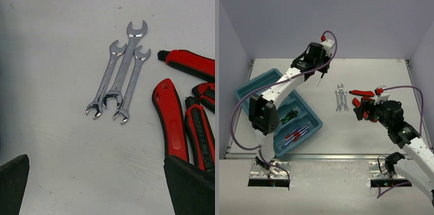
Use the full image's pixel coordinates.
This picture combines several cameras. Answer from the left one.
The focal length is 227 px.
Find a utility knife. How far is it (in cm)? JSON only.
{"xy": [187, 124], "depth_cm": 32.7}
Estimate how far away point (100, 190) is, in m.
0.34
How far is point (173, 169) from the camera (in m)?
0.13
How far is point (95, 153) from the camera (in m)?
0.36
